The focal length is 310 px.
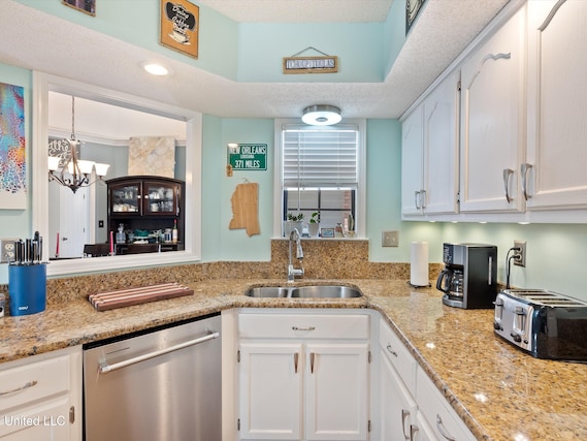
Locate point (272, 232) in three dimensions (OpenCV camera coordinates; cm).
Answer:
(-15, 9, 235)

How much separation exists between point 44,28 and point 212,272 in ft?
5.20

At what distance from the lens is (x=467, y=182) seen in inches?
52.5

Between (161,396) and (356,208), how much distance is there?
5.49ft

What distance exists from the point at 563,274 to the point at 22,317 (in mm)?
2319

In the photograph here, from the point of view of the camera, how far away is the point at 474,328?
122cm

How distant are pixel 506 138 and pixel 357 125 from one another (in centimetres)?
134

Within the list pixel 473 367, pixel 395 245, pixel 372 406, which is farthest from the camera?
pixel 395 245

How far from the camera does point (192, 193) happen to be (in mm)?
2247

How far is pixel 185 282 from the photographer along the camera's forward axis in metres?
2.16

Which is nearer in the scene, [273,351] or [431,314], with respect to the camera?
[431,314]

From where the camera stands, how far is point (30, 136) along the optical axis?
1.60m

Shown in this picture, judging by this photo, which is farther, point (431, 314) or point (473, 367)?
point (431, 314)

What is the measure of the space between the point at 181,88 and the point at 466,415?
1957 millimetres

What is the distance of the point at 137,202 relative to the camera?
4694mm

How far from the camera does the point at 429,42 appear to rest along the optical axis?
4.23 feet

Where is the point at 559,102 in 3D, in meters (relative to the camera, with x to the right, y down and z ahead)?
(0.75, -0.33, 0.84)

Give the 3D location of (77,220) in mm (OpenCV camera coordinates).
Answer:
(-3340, 0, 4883)

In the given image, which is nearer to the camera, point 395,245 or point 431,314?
point 431,314

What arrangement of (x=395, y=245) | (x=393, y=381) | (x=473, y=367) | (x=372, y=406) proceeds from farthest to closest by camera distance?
(x=395, y=245) → (x=372, y=406) → (x=393, y=381) → (x=473, y=367)

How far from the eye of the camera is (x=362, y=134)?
90.5 inches

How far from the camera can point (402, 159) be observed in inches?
86.7

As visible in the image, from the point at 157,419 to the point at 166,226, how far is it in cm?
376
